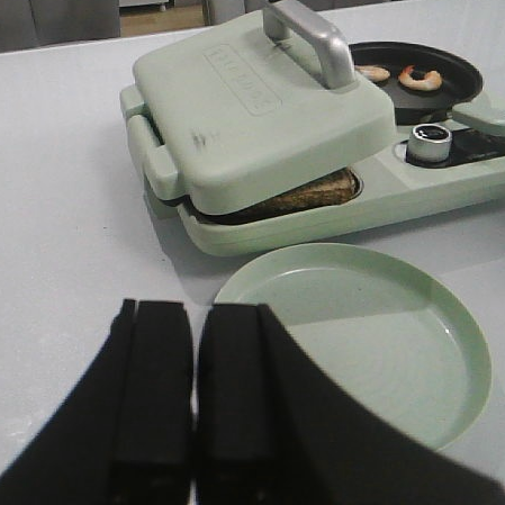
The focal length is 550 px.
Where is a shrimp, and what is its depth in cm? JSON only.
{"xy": [431, 82], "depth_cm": 58.6}
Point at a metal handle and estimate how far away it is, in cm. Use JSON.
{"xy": [283, 12], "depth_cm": 47.0}
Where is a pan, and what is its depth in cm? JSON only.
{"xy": [416, 106], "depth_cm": 55.5}
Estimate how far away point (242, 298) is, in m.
0.421
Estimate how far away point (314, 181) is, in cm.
42.3
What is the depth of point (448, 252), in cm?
46.8
